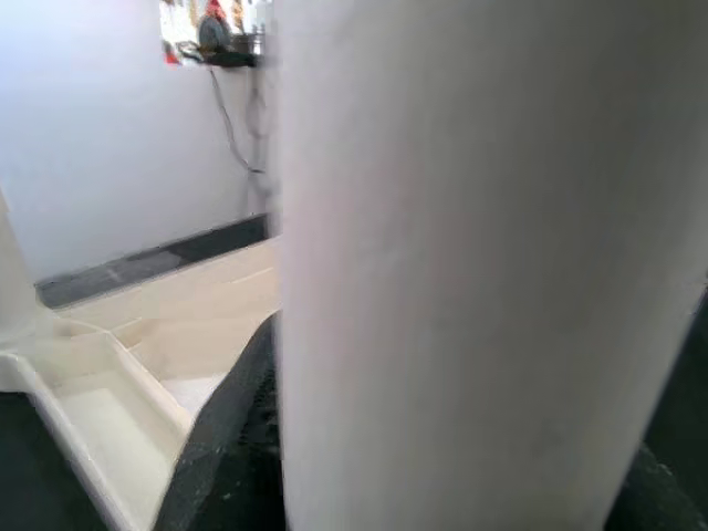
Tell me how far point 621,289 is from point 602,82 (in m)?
0.024

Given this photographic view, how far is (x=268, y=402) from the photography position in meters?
0.071

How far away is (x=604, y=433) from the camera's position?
6.2cm

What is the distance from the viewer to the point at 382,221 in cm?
5.2

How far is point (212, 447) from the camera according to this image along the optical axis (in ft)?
0.213

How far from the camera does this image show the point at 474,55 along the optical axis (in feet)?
0.146

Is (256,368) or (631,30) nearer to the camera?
(631,30)

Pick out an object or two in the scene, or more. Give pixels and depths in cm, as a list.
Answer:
- white leg [476, 267]: 5.1 cm

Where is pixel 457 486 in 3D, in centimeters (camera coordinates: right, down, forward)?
(1.5, 3.1, 6.2)

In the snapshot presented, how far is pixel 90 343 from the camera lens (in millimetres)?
317

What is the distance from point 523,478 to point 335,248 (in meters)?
0.041

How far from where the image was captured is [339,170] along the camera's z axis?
52 mm

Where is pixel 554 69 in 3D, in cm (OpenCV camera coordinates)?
(2.0, -1.9, 4.4)

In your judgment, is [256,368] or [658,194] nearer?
[658,194]

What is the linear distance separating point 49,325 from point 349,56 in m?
0.361

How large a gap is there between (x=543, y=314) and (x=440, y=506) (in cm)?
3.2

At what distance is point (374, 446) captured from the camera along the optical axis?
0.062 metres
